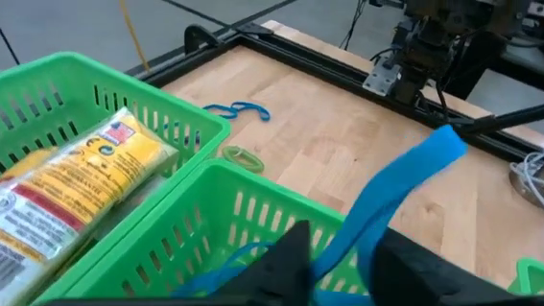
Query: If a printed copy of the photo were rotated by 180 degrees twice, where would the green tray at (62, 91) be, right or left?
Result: left
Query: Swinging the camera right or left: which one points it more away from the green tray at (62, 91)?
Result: right
